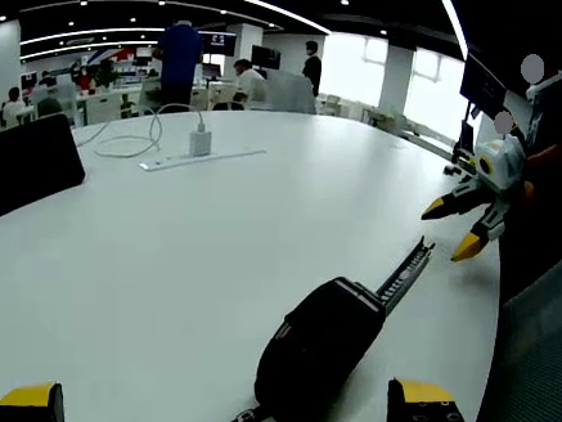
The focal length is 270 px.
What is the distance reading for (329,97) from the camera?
18.406ft

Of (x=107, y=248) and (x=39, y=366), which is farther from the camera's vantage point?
(x=107, y=248)

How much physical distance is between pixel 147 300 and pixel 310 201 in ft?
0.995

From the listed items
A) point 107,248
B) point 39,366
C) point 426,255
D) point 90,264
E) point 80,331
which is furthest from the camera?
point 426,255

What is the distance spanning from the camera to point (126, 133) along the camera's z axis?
68.7 centimetres

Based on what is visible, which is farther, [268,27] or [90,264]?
[268,27]

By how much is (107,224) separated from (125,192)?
92mm

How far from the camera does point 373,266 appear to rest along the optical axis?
318mm

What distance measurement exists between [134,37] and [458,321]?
290.30 inches

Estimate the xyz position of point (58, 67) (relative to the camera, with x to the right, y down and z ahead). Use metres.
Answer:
(-4.586, -3.474, 3.905)

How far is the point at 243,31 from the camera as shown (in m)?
5.390

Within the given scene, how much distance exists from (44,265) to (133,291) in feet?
0.386

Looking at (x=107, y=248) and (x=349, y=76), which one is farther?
(x=349, y=76)

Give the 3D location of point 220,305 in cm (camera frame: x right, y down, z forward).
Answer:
(-5.1, 8.1, 22.1)

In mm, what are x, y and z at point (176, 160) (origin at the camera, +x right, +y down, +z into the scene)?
(-202, -105, 508)

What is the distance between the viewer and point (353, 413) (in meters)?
0.152

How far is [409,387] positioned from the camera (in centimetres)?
8.4

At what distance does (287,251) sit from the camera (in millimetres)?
310

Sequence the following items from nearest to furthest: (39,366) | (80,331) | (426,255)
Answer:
(39,366) < (80,331) < (426,255)

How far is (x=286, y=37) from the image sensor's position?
6026mm

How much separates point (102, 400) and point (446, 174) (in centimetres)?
130.0

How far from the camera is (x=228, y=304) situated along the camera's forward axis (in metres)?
0.224

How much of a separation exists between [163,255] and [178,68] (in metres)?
2.867
